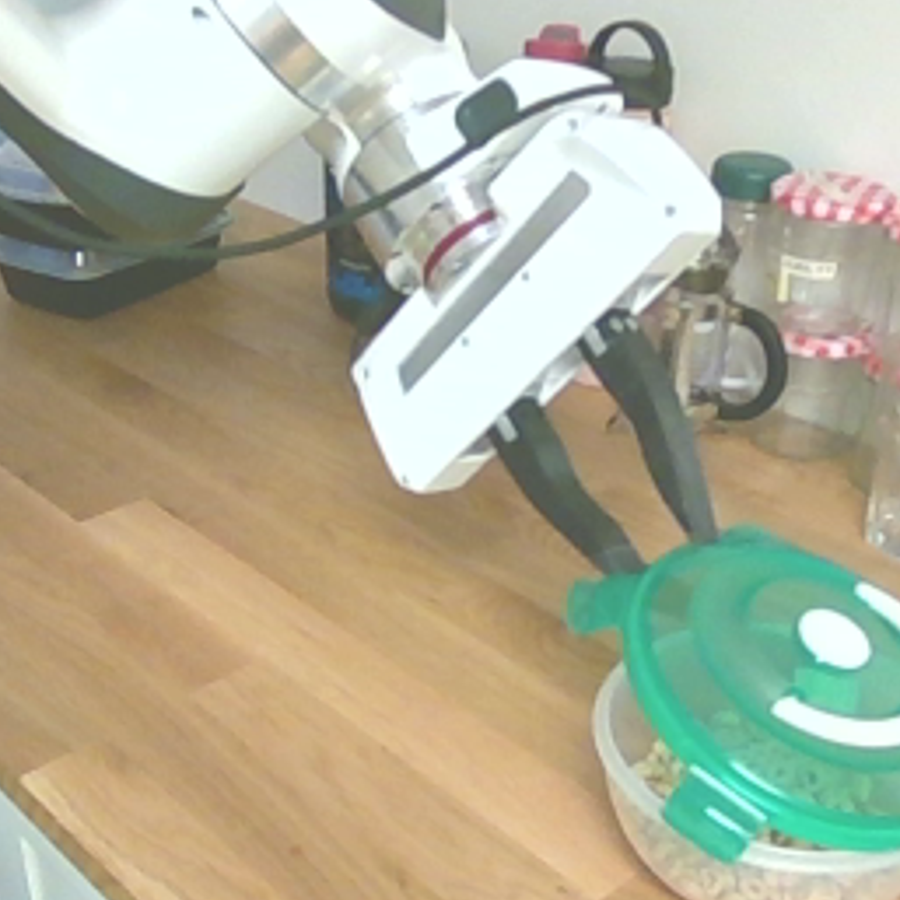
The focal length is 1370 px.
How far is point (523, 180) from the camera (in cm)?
57.2
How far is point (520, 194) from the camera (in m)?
0.577
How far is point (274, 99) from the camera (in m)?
0.553
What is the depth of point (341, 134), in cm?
61.2
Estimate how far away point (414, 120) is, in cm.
59.3
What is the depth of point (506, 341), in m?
0.596
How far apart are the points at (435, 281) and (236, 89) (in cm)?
11.9
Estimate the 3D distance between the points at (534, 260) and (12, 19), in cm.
22.4
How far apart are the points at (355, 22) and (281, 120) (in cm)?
5.1
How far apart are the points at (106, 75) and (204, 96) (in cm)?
4.0
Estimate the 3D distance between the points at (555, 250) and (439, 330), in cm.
7.7
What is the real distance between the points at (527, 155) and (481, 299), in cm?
6.9
